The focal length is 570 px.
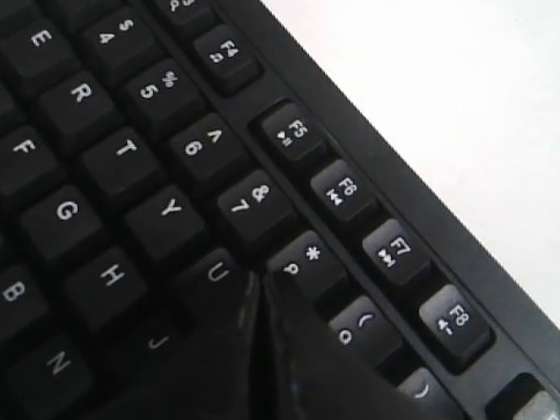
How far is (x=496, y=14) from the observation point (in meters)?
0.191

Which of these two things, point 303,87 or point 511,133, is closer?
point 303,87

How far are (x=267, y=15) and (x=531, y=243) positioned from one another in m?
0.098

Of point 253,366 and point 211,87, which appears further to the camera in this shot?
point 211,87

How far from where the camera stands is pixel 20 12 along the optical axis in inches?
5.63

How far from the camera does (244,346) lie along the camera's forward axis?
8.6 centimetres

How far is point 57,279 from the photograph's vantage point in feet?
0.414

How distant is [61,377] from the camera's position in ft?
0.394

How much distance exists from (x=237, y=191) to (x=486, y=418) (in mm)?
73

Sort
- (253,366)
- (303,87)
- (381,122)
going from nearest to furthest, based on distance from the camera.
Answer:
(253,366) < (303,87) < (381,122)

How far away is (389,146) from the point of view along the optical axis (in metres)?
0.146

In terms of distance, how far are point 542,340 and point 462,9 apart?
0.360 ft

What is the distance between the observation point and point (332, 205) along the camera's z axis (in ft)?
0.444

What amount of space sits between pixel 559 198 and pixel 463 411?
0.255 ft

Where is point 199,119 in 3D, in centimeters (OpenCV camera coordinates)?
(-2.0, -2.2, 14.0)

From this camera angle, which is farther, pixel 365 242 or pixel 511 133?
pixel 511 133

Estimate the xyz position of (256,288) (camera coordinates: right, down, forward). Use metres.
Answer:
(-0.004, 0.014, 0.105)

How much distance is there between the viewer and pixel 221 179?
0.448 ft

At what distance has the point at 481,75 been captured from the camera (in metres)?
0.182

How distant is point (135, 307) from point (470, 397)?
7.5cm

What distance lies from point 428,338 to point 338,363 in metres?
0.056

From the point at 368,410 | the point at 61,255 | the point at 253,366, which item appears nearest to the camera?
the point at 368,410

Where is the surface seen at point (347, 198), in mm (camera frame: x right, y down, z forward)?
(16, -3, 136)
